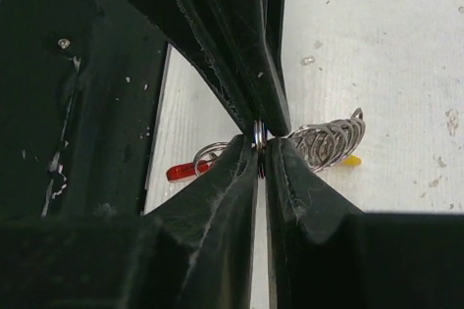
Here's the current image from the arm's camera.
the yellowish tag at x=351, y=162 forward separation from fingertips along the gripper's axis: 8 centimetres
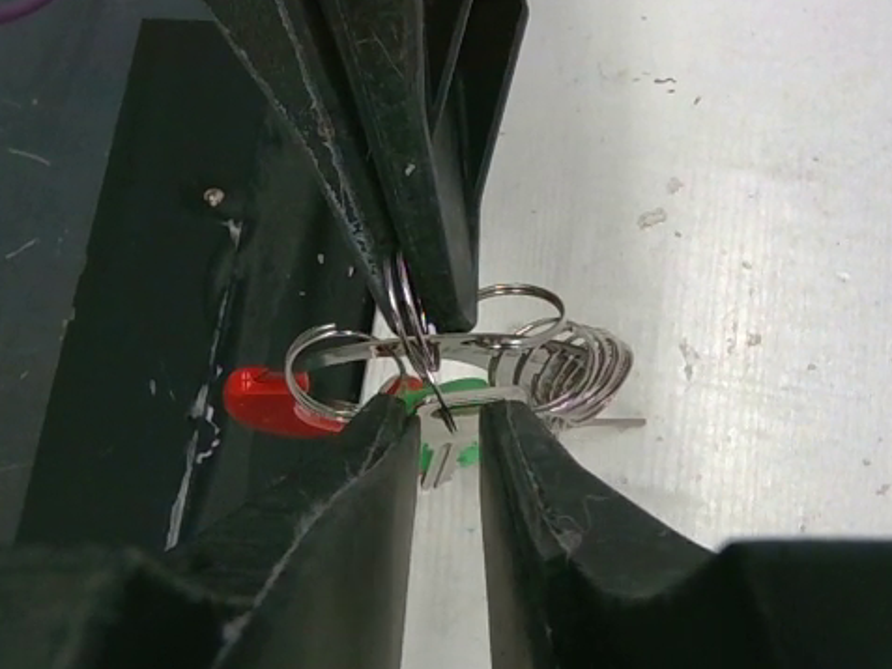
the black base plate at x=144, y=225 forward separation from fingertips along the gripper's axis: 18 centimetres
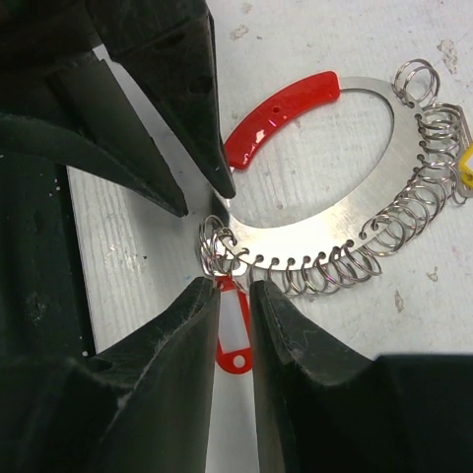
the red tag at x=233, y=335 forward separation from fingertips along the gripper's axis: 2 centimetres
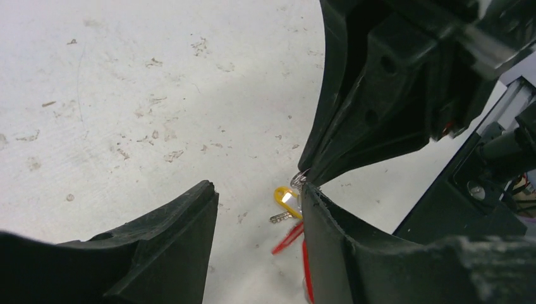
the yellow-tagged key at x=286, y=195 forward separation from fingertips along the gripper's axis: 8 centimetres
